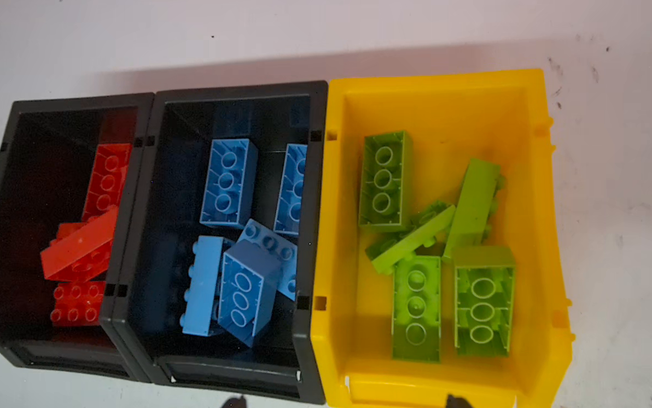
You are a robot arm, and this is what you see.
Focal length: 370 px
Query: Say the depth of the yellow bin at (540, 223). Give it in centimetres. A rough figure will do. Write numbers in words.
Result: eighteen centimetres
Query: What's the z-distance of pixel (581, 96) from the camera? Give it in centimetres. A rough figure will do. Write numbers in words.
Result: twenty-six centimetres
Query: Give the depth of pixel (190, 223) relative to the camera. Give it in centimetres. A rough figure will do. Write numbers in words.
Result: twenty-eight centimetres
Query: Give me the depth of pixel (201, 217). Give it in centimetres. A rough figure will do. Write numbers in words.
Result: twenty-eight centimetres
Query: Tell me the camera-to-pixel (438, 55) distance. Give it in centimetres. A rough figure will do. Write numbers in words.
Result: thirty centimetres
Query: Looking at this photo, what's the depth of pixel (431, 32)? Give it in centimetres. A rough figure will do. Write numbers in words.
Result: thirty-one centimetres
